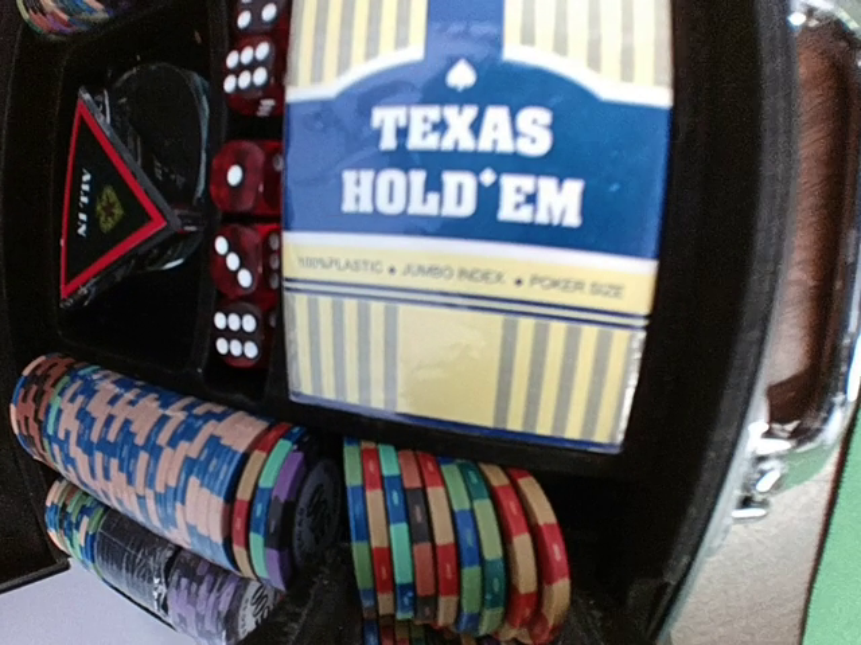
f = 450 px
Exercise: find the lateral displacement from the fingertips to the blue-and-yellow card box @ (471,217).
My estimate is 0.3 cm to the right.
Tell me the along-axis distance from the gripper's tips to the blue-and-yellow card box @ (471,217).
Around 0.7 cm to go.
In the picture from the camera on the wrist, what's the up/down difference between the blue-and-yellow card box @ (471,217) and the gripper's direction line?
7.4 cm up.
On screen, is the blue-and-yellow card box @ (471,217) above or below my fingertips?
In the frame, the blue-and-yellow card box @ (471,217) is above the fingertips.
